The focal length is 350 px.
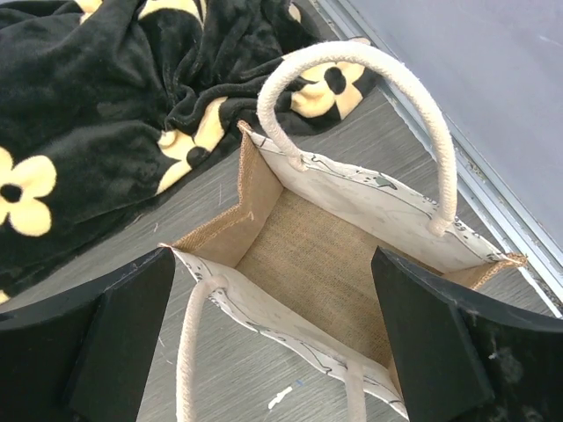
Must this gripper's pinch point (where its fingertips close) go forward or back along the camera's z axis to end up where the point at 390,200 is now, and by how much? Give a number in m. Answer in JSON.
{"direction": "forward", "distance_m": 0.121}

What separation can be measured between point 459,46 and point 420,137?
10.0 cm

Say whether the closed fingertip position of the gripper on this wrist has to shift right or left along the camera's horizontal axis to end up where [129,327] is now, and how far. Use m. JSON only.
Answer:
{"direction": "left", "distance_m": 0.043}

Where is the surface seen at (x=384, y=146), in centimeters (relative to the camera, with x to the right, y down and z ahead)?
(12.8, -8.1, 40.8)

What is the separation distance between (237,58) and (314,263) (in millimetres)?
256

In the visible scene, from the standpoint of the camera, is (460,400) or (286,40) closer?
(460,400)

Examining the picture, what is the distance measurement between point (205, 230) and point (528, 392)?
0.767 ft

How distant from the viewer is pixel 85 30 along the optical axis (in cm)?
38.4

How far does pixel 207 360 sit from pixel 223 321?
47 mm

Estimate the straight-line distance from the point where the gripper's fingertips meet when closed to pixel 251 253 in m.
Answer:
0.26

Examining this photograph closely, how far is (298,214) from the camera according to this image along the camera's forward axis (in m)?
0.41

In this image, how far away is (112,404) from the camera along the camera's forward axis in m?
0.10

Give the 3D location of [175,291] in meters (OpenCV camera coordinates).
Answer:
(-0.121, 0.092, 0.413)

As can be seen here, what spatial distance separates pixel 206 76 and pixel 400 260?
1.197 ft

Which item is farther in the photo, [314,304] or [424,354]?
[314,304]

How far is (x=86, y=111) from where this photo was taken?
1.251 feet

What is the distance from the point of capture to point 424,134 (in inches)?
15.88

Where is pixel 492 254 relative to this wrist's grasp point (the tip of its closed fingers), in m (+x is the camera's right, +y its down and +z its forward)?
(0.143, 0.008, 0.075)

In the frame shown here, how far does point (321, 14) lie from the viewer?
0.49 m

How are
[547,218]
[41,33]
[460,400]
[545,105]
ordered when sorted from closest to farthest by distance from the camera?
[460,400], [545,105], [547,218], [41,33]

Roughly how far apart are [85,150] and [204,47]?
0.18 metres

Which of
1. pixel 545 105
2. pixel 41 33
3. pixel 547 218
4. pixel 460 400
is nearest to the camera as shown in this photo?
pixel 460 400

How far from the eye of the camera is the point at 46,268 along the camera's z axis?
442mm

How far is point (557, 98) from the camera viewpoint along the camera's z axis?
27.8 cm

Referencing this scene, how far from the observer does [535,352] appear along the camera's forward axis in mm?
56

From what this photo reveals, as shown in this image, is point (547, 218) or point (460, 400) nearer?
point (460, 400)

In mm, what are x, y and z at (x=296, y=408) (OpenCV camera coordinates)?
(20, 201, 357)
